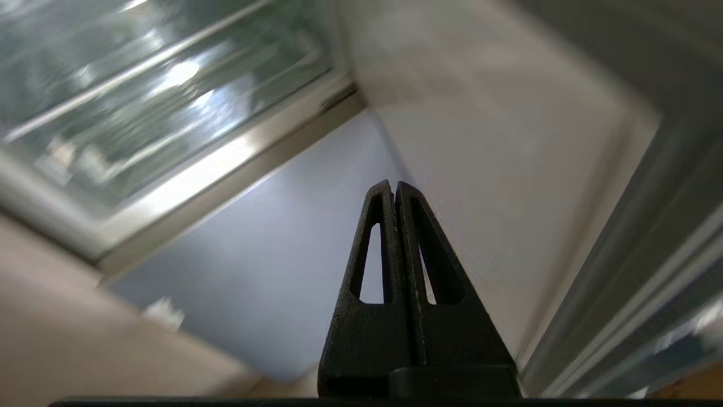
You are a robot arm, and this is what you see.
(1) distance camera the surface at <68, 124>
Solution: Roughly 0.503 m.
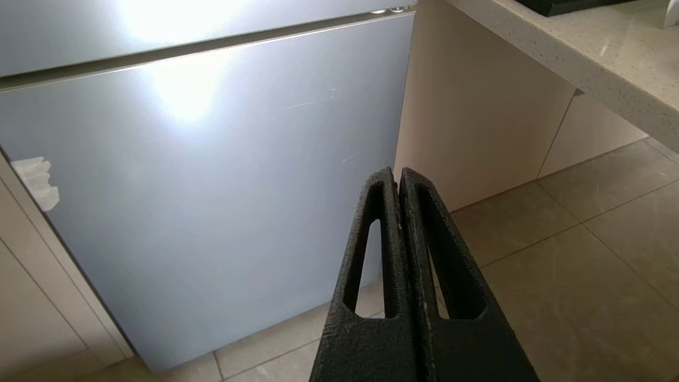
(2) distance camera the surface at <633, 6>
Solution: Roughly 0.630 m.
